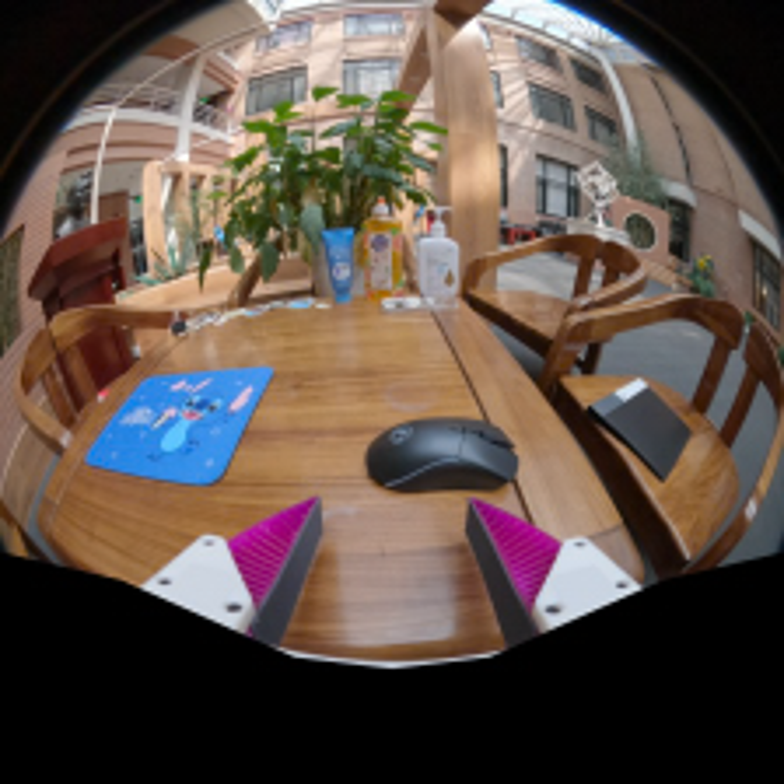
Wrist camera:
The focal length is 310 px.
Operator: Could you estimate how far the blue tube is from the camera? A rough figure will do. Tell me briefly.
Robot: 57 cm.
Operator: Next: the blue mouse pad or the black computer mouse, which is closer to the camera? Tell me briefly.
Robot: Looks like the black computer mouse.
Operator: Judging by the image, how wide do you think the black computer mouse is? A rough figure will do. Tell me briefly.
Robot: Maybe 5 cm.
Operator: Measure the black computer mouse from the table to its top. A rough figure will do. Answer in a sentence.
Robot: It's 4 cm tall.
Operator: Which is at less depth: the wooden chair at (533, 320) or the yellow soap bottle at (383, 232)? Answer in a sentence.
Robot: The yellow soap bottle is in front.
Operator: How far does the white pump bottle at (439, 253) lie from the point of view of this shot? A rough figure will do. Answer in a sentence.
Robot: It's about 58 cm away.
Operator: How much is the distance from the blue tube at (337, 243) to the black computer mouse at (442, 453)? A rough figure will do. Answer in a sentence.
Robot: That's roughly 52 cm.
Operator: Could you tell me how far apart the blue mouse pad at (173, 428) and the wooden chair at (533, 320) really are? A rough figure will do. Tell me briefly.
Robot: About 106 cm apart.
